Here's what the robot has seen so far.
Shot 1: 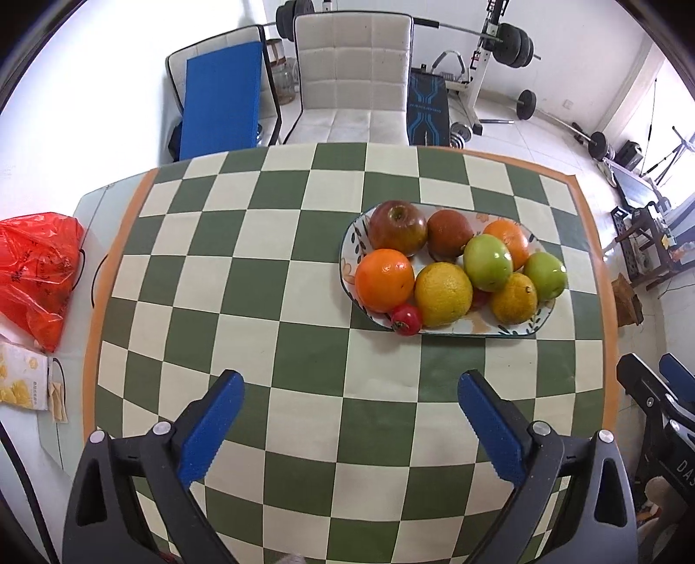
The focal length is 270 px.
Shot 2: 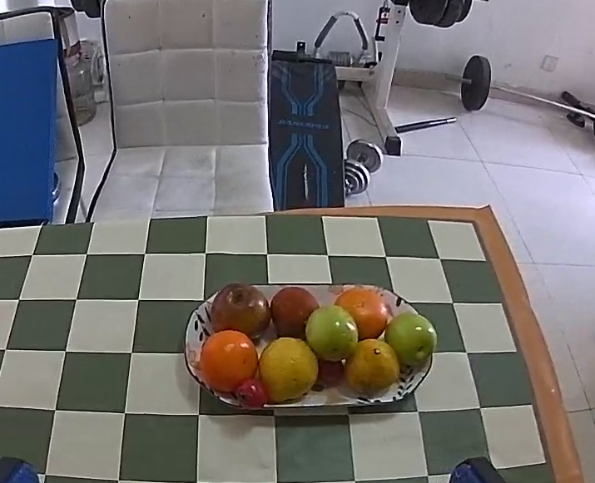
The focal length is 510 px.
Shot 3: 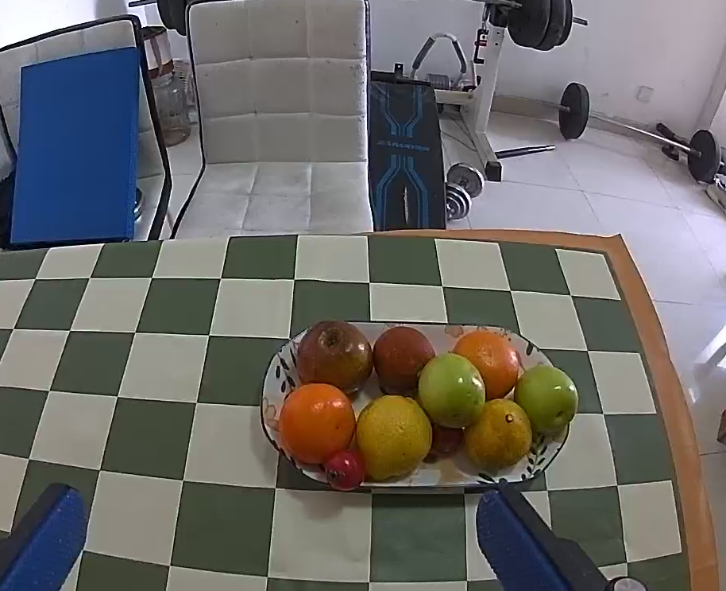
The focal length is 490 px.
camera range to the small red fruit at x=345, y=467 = 33.2 cm.
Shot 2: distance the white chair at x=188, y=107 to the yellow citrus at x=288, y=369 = 90.7 cm.
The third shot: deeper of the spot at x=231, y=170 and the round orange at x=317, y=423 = The spot at x=231, y=170.
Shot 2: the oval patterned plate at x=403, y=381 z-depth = 53.2 cm.
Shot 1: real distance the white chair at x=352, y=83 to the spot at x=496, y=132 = 124.3 cm.
